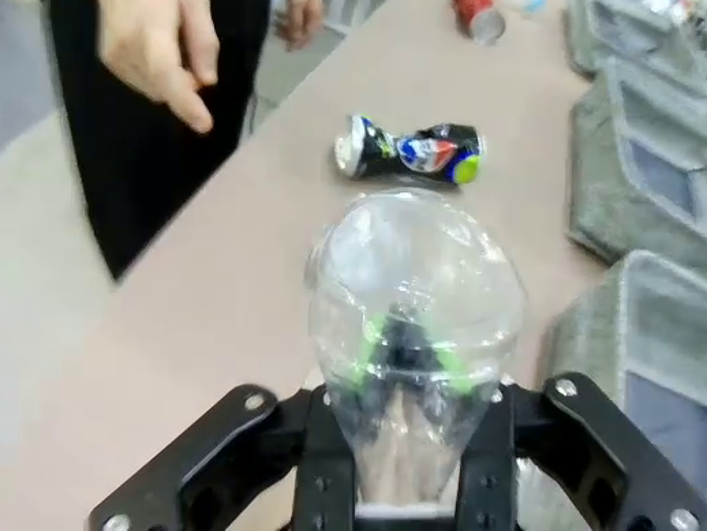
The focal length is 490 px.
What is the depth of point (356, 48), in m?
0.54
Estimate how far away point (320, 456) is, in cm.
9.4
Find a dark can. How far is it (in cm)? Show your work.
Pixel: (444, 152)
Edges: (335, 145), (483, 155)
Apparent size = √((483 - 335)² + (155 - 145)²) = 148 px
True size ≈ 12.1 cm
Depth = focal length · true size / apparent size = 490 · 12.1 / 148 = 40.1 cm
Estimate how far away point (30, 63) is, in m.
1.68
